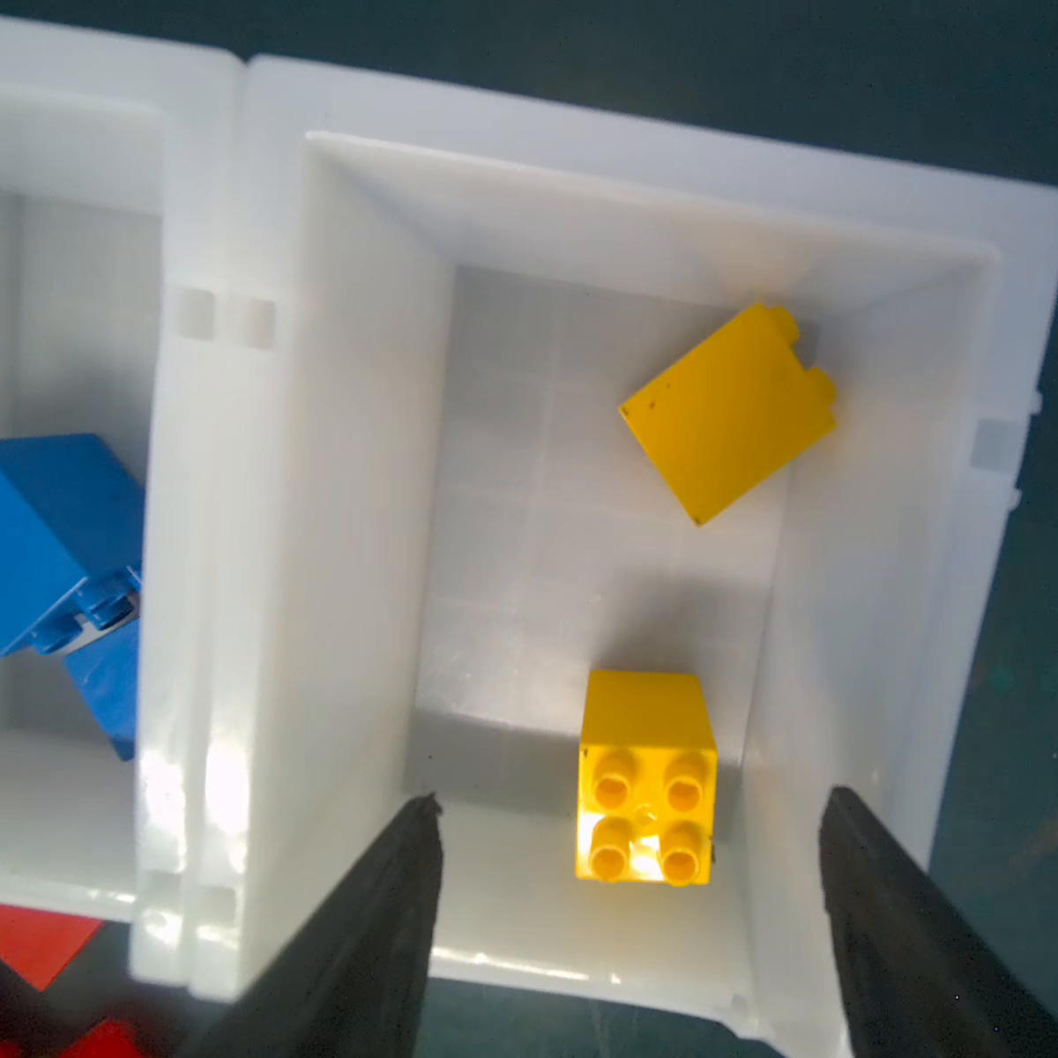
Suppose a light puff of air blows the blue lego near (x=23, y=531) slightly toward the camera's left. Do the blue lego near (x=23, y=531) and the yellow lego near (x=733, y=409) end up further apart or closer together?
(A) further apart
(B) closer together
A
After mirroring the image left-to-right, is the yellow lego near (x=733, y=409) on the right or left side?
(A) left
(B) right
A
